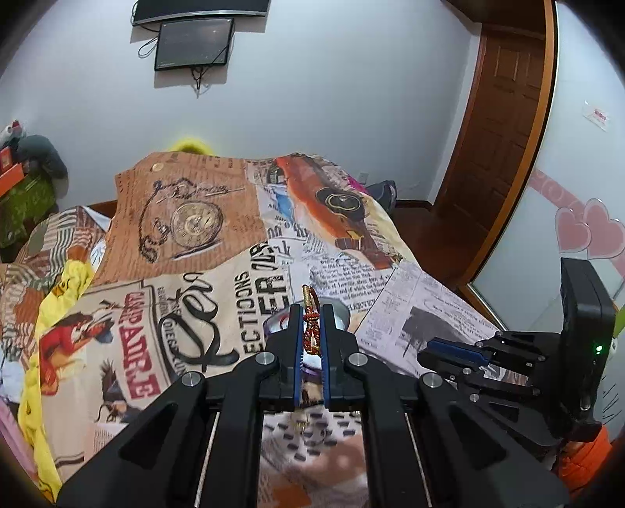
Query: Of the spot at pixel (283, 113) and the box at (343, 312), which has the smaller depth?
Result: box at (343, 312)
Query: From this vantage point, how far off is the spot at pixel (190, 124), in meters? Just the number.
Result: 1.085
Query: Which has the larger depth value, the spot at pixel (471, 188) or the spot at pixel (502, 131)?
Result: spot at pixel (471, 188)
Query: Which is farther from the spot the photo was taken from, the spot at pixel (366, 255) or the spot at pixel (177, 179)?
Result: spot at pixel (177, 179)
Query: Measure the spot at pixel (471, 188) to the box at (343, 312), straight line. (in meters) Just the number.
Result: 1.985
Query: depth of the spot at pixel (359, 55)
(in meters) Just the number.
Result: 1.120
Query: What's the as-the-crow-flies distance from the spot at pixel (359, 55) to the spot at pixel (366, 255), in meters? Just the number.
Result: 1.432
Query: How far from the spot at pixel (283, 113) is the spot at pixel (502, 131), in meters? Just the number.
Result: 1.645
